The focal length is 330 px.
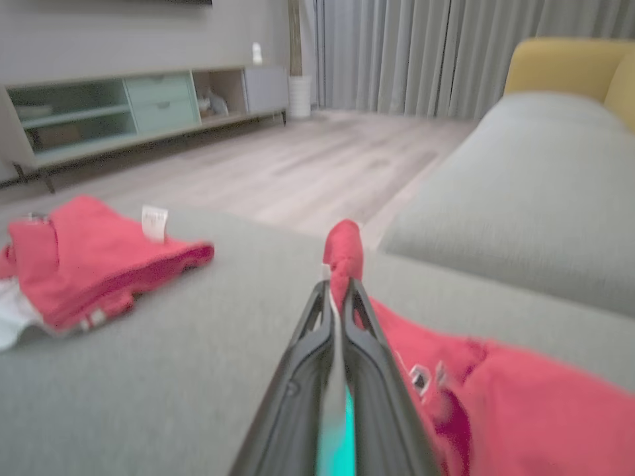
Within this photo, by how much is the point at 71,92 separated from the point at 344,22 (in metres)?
2.668

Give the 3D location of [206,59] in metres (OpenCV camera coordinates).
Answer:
(-0.833, -1.348, 2.601)

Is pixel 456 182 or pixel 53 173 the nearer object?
pixel 456 182

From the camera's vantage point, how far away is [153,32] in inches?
87.99

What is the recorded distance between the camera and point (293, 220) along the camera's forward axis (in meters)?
1.319

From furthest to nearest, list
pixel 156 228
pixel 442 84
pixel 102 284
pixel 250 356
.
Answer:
pixel 442 84
pixel 156 228
pixel 102 284
pixel 250 356

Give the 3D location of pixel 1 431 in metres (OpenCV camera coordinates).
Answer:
(-0.194, 0.118, 0.191)

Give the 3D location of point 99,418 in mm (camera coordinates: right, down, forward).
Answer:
(-133, 110, 194)

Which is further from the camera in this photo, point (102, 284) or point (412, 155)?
point (412, 155)

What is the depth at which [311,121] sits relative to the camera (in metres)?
3.209

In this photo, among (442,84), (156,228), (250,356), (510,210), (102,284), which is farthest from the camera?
(442,84)

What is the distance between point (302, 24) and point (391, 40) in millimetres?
904

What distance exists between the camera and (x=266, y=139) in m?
2.582

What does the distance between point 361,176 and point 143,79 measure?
1.339 m

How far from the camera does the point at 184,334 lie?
0.829 ft

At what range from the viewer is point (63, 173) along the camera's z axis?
200.4cm

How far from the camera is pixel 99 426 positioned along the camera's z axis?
0.189 metres

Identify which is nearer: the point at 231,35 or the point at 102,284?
the point at 102,284

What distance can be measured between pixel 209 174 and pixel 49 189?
31.01 inches

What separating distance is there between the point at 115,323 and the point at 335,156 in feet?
6.508

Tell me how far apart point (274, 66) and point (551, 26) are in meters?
2.258

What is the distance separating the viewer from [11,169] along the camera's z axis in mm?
1807

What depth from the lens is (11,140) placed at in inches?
63.29
